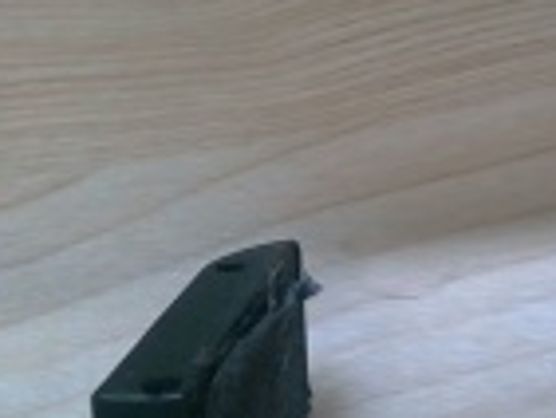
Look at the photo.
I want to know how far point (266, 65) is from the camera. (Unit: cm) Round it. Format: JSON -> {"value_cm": 14}
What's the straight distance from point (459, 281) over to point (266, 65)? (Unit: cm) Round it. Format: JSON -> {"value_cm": 5}
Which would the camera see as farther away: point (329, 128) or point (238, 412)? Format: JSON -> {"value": "point (329, 128)"}
